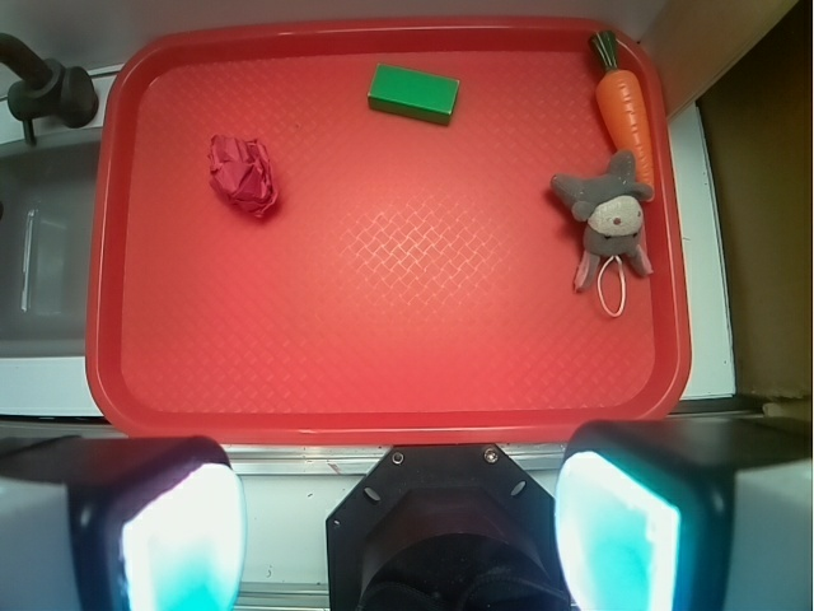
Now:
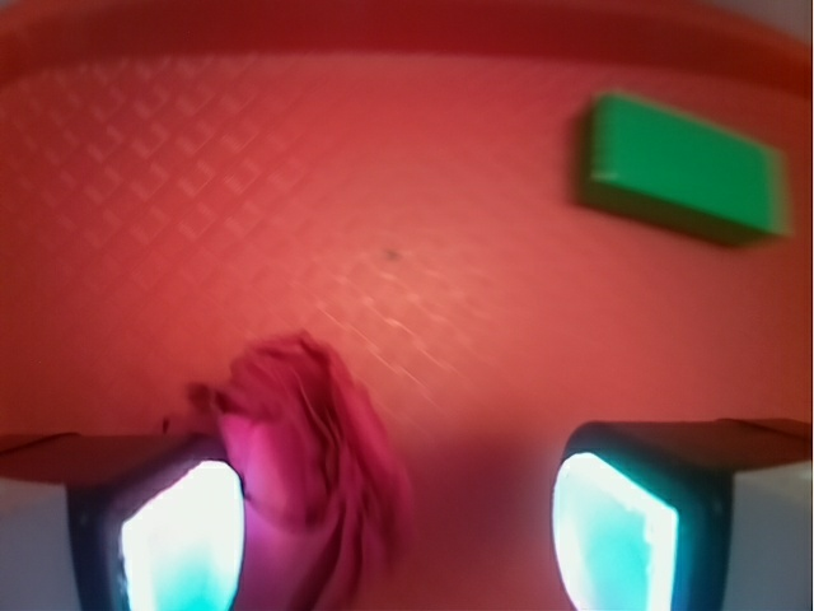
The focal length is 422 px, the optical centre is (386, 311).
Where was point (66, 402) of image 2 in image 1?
[163, 175]
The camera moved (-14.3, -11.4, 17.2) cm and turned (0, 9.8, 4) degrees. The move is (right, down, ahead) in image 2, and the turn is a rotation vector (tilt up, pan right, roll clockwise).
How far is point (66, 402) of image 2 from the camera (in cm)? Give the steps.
Match in image 1: (163, 175)
Lens distortion: too large to triangulate
Estimated depth ≈ 10.6 cm
